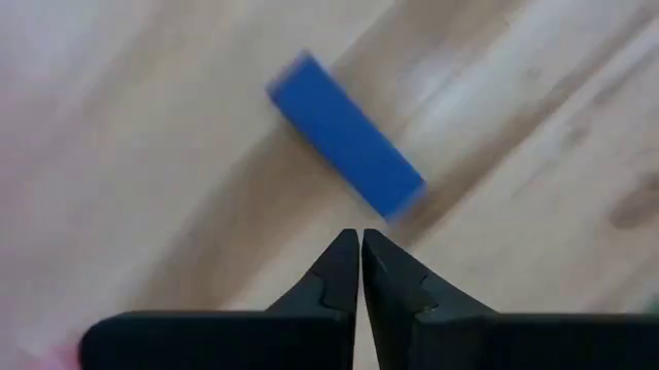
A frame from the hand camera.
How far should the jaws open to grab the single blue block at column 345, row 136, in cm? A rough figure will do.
3 cm
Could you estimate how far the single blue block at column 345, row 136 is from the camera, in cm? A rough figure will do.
15 cm
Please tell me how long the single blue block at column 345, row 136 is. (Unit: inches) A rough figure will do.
3 in
